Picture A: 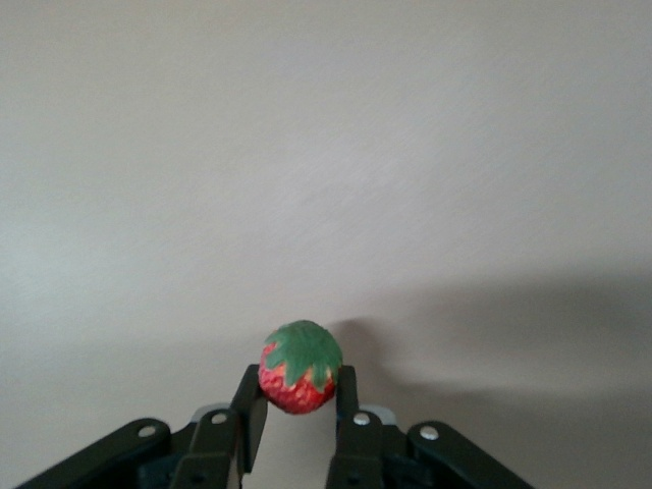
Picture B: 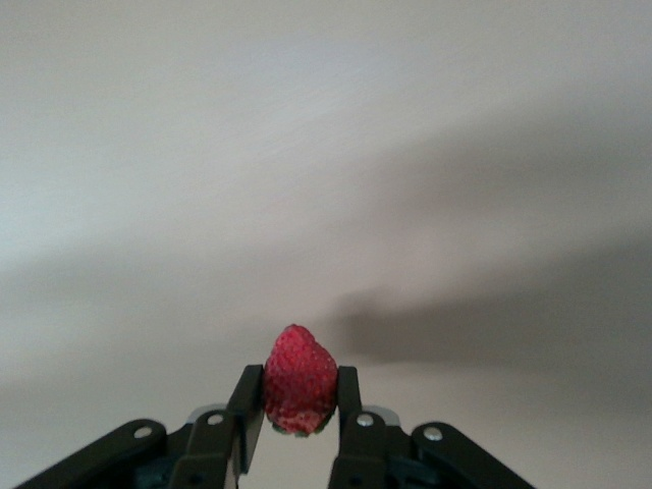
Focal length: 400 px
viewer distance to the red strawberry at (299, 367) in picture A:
5.4 inches
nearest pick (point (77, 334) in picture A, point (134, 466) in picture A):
point (134, 466) in picture A
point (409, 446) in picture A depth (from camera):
4.3 inches
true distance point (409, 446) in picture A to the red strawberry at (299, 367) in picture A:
1.7 inches
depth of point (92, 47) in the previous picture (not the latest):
8.8 inches
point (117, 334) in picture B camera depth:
9.2 inches
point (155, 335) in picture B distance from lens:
8.9 inches
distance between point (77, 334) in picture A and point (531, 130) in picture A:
10.2 inches
